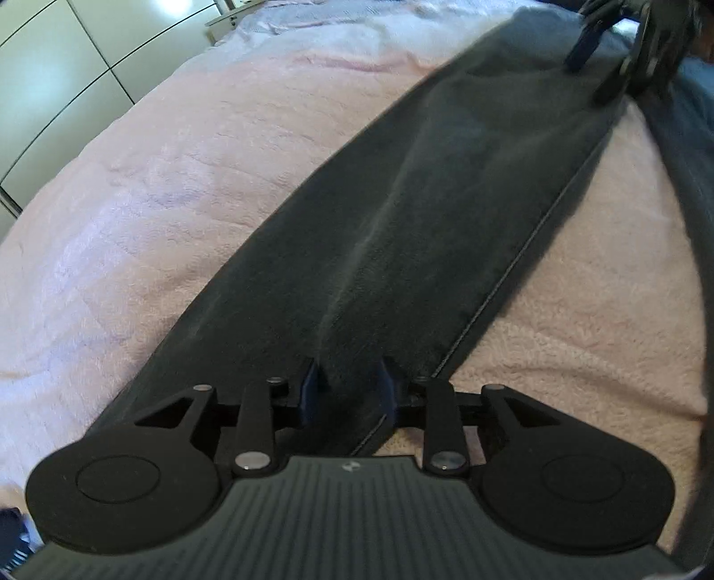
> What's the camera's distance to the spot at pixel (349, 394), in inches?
Roughly 5 in.
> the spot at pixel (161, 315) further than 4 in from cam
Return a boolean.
true
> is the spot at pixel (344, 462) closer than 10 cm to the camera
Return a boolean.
true
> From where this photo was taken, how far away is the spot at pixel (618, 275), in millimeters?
Roughly 126 mm from the viewpoint.
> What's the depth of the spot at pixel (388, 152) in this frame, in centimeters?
23 cm.
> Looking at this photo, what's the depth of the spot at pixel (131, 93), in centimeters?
Looks like 115 cm.
